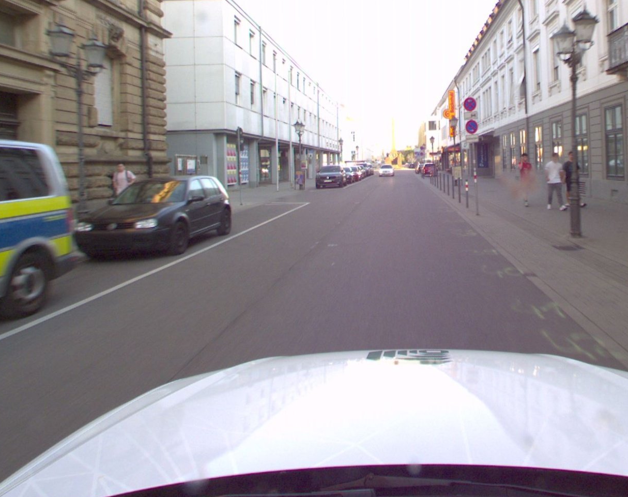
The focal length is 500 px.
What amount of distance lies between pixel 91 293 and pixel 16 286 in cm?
133

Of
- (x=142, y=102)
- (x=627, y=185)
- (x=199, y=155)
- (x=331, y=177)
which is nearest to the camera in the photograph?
(x=627, y=185)

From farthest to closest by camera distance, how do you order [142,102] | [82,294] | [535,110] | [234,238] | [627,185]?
1. [535,110]
2. [142,102]
3. [627,185]
4. [234,238]
5. [82,294]

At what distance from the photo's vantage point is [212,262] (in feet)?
29.3

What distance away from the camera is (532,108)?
79.5 feet

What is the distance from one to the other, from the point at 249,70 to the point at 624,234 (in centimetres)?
2917

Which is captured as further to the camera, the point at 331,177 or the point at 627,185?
the point at 331,177

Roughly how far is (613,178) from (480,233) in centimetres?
819

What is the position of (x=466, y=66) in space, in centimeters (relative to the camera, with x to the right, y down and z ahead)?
(1501, -1746, 4531)

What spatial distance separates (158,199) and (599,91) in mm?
14417

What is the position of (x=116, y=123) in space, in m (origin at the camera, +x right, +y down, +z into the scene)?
(-7.31, -4.80, 20.16)

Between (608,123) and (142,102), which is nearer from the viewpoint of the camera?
(608,123)

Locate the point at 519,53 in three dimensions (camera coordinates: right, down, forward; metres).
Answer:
(11.86, -10.94, 25.98)

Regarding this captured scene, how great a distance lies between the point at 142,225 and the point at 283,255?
8.25 ft

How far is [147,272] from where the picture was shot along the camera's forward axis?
837cm

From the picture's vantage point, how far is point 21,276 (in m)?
5.92

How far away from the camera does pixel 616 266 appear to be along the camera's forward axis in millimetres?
6905

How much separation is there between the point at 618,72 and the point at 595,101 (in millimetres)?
3793

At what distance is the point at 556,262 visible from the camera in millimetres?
7307

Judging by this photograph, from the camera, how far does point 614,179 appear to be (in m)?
14.9

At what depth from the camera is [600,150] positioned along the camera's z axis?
1589 centimetres

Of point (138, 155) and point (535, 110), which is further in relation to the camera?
point (535, 110)

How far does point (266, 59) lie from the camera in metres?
38.1
